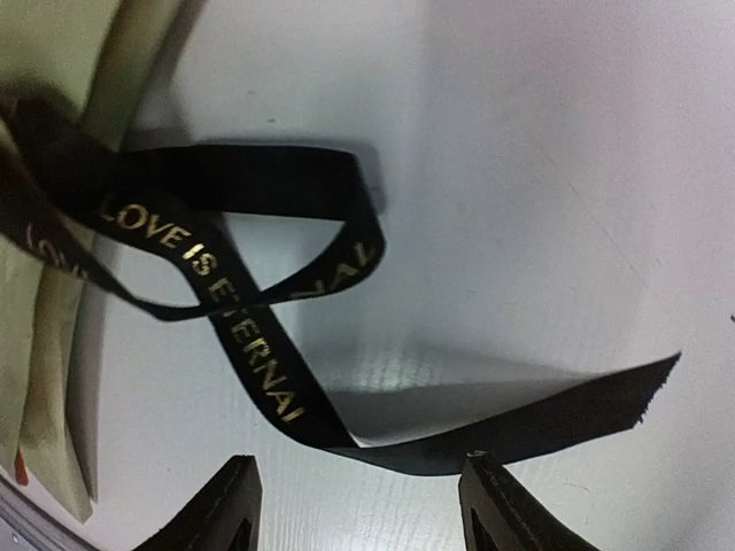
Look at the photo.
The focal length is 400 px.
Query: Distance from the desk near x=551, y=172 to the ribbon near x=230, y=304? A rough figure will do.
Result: 5 in
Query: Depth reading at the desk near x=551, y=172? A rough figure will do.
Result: 4 in
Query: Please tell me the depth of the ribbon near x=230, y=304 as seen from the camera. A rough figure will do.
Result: 5 in
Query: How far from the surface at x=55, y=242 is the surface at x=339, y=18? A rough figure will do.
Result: 5 in
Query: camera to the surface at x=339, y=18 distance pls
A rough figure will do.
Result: 4 in
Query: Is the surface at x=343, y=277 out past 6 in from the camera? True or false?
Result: False
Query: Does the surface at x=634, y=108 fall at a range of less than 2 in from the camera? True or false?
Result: False
